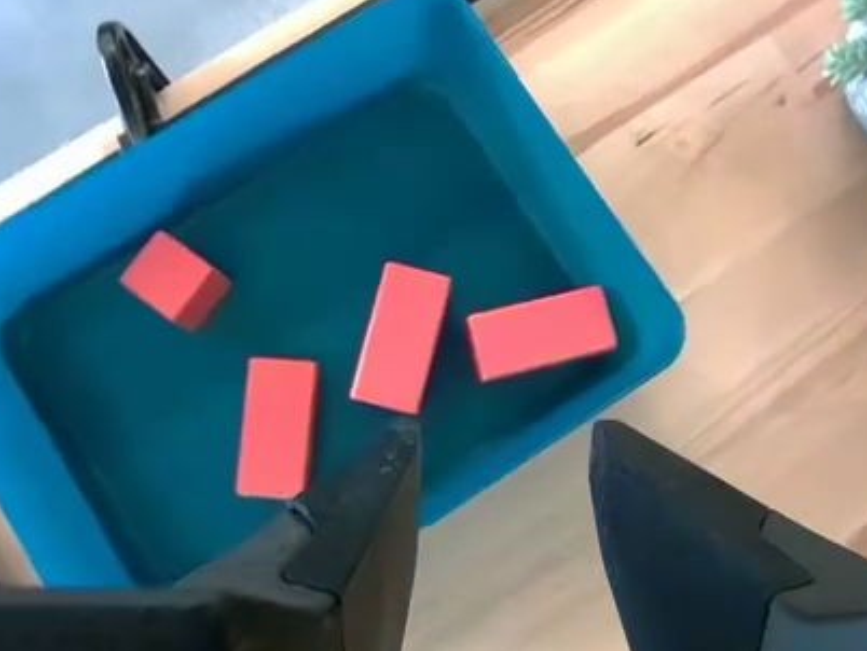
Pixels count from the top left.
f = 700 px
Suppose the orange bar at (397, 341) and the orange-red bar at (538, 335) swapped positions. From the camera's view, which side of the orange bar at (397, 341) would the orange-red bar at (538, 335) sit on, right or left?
left
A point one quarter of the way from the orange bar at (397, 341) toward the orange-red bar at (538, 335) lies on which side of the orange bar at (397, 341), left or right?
right
